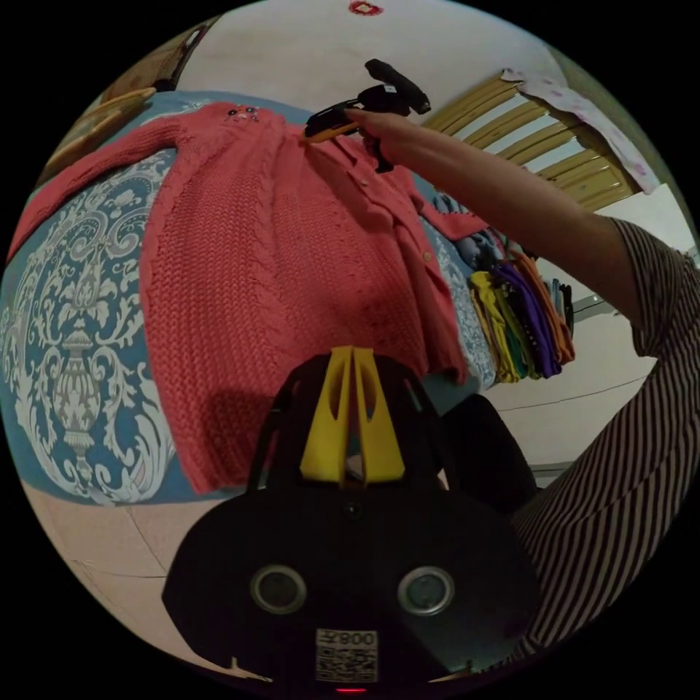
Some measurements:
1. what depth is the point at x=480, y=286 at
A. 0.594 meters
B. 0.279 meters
A
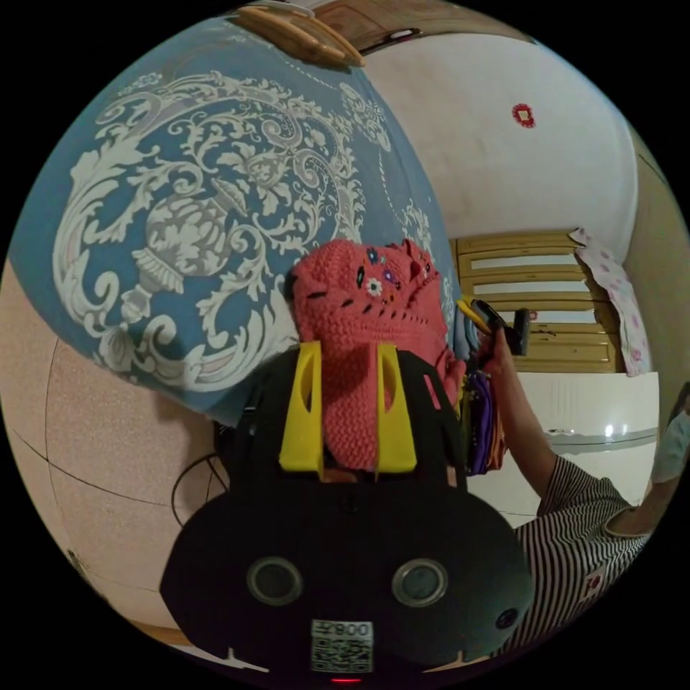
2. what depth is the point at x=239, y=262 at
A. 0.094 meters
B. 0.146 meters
B
